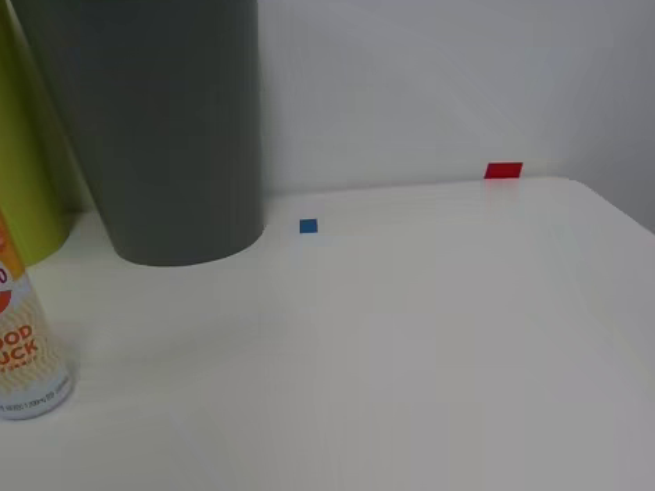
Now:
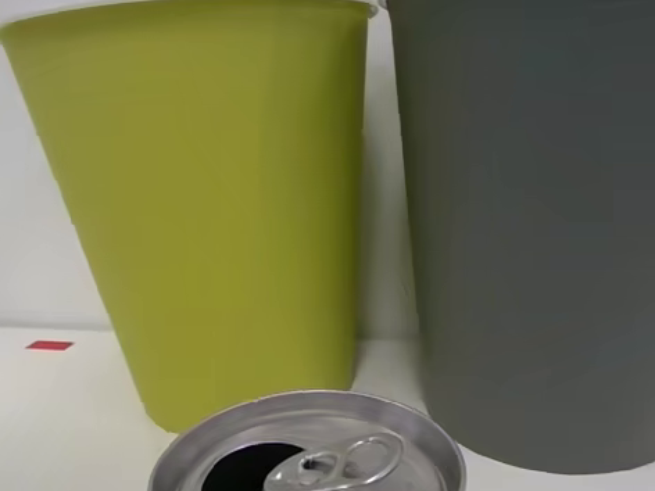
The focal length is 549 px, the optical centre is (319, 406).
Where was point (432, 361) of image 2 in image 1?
[100, 212]
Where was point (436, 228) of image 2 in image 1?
[68, 123]
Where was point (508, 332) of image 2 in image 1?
[124, 183]
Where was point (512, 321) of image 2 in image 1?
[123, 176]
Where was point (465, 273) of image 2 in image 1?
[91, 150]
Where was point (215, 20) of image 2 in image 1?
out of view
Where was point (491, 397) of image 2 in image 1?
[132, 227]
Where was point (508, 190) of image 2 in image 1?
[91, 98]
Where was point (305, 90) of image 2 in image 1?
out of view
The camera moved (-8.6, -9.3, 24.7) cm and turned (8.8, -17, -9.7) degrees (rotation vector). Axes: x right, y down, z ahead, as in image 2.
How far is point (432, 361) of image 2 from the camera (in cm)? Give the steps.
Same point in image 1: (100, 212)
Lens distortion: small
With the camera's turn undone = (100, 212) rotated by (-8.8, 17, 9.7) degrees = (303, 294)
Parallax in x = 303 - 432 = -129 px
Pixels from centre = 303 - 319 = -16 px
Depth = (focal length × move right - pixels from centre × move ahead) / parallax = (549 × (-8.6) - (-16) × 24.7) / (-129) = (-4721.4 - (-395.2)) / (-129) = -4326.2 / (-129) = 33.5 cm
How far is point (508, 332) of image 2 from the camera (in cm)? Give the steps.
Same point in image 1: (124, 183)
Lens distortion: small
With the camera's turn undone = (124, 183) rotated by (-8.8, 17, 9.7) degrees = (328, 271)
Parallax in x = 328 - 508 = -180 px
Pixels from centre = 328 - 319 = 9 px
Depth = (focal length × move right - pixels from centre × move ahead) / parallax = (549 × (-8.6) - 9 × 24.7) / (-180) = (-4721.4 - 222.3) / (-180) = -4943.7 / (-180) = 27.5 cm
